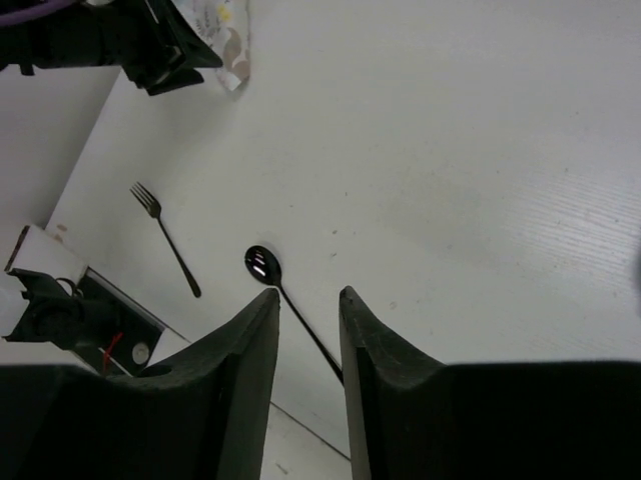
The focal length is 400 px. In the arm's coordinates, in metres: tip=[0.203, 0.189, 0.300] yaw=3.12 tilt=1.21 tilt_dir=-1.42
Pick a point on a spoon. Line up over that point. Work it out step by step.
Spoon: pixel (261, 262)
Going straight down, the gripper lands at: (438, 335)
Error right in the image ≈ -0.190 m
Error up in the image ≈ 0.091 m
Image right, in the arm's axes = (cos(yaw), sin(yaw)) = (cos(3.12), sin(3.12)) = (-1.000, 0.022)
Image up, in the arm's axes = (-sin(yaw), cos(yaw)) = (-0.022, -1.000)
Move = error right × image right + error up × image up = -0.190 × (-1.000, 0.022) + 0.091 × (-0.022, -1.000) = (0.188, -0.095) m
New position = tip + move = (0.203, 0.189) + (0.188, -0.095) = (0.391, 0.094) m
Distance to move = √(0.188² + (-0.095)²) = 0.211 m
Already lined up (within 0.02 m)? 0.211 ≥ 0.02, so no
